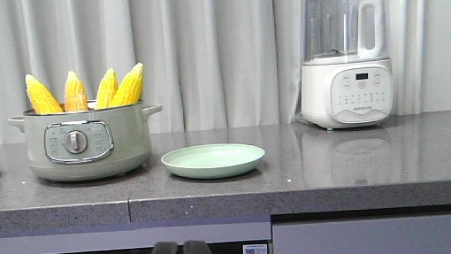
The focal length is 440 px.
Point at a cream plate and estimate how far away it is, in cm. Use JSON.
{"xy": [210, 160], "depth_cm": 89.2}
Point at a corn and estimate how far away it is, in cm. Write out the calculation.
Pixel: (44, 103)
Endpoints: (30, 101), (48, 90)
Size in the image = √((48 - 30)² + (101 - 90)²) = 21 px
Physical size ≈ 4.3 cm
Depth = focal length · physical size / size in the image = 440 · 4.3 / 21 = 90.1 cm
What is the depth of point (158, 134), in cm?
132.1
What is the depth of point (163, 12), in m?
1.247
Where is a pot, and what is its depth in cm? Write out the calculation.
Pixel: (89, 144)
Endpoints: (26, 147), (149, 137)
Size in the image = √((149 - 26)² + (147 - 137)²) = 123 px
Physical size ≈ 23.6 cm
Depth = focal length · physical size / size in the image = 440 · 23.6 / 123 = 84.4 cm
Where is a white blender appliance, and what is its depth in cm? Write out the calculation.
Pixel: (347, 87)
Endpoints: (302, 52), (387, 52)
Size in the image = 387 - 302 = 85 px
Physical size ≈ 22.6 cm
Depth = focal length · physical size / size in the image = 440 · 22.6 / 85 = 117.0 cm
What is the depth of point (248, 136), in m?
1.166
